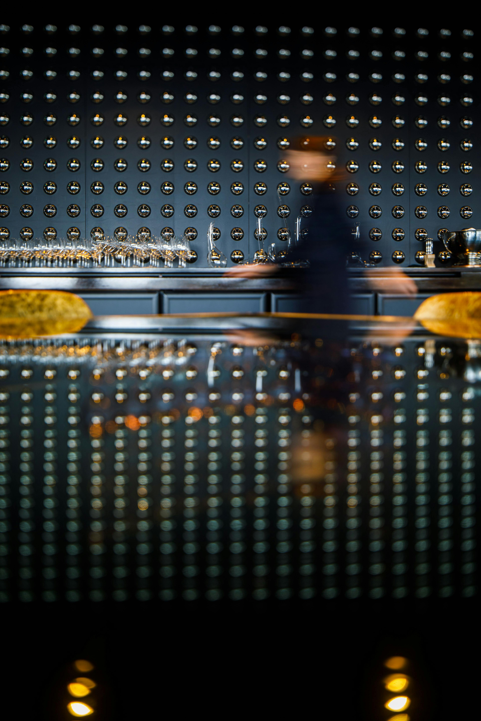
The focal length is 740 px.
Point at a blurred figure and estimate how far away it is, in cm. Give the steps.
Pixel: (322, 237)
Endpoints: (306, 136), (334, 312)
Apparent size = √((334 - 306)² + (312 - 136)²) = 178 px
Actual size ≈ 77.2 cm
Depth = focal length × actual size / apparent size = 740 × 77.2 / 178 = 320.9 cm
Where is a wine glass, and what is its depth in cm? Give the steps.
Pixel: (214, 252)
Endpoints: (209, 225), (218, 267)
Apparent size = √((218 - 209)² + (267 - 225)²) = 43 px
Actual size ≈ 26.8 cm
Depth = focal length × actual size / apparent size = 740 × 26.8 / 43 = 461.2 cm
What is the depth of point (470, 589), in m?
1.310
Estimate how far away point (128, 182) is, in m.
4.840
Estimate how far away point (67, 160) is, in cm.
484.6
